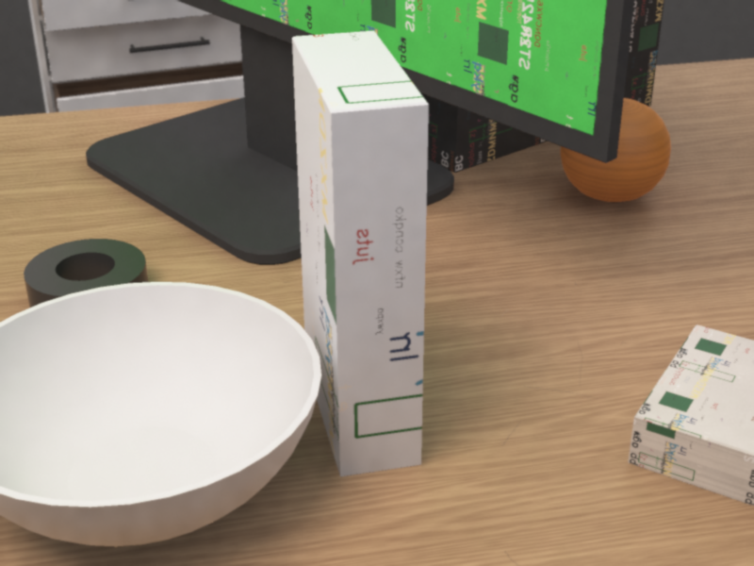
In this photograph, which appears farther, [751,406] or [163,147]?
[163,147]

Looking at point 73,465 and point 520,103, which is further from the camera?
point 520,103

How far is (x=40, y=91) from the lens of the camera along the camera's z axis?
3080 millimetres

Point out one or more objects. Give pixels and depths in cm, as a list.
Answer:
- bowl [147,409]: 52.1 cm

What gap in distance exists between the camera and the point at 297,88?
48.0cm

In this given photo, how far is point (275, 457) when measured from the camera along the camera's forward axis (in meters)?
0.427

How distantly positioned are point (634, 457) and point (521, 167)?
31.9 centimetres

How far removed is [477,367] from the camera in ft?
1.840

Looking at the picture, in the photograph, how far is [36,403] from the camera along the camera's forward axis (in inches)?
19.81

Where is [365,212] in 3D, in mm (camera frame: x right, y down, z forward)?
(-4, -27, 426)

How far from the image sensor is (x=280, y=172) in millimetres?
741

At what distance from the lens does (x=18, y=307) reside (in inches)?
24.13

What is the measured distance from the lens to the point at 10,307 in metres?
0.612

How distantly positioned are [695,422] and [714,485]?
2.8cm

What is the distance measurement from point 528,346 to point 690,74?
449 mm

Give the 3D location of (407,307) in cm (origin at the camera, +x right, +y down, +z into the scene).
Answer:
(1.2, 1.0, 45.2)

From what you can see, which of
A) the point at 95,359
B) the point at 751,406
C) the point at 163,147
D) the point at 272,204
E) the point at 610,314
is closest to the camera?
the point at 751,406

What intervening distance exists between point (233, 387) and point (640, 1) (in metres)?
0.463
